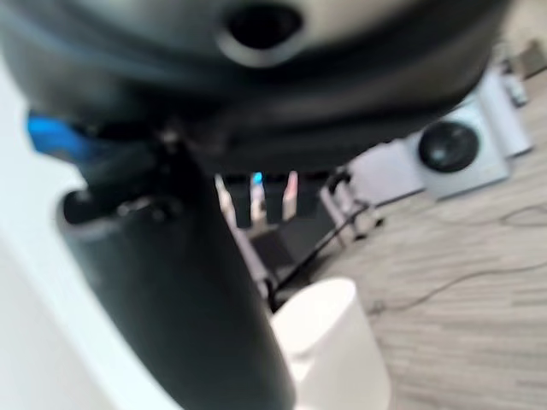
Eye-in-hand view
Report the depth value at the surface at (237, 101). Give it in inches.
Around 2.0 in.
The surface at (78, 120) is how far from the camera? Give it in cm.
Its depth is about 5.5 cm.
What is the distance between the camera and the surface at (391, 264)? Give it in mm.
Around 1508 mm.
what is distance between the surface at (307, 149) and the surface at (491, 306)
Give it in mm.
roughly 1222 mm
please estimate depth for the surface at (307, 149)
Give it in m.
About 0.063 m from the camera.
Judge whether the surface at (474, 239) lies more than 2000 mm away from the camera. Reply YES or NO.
NO
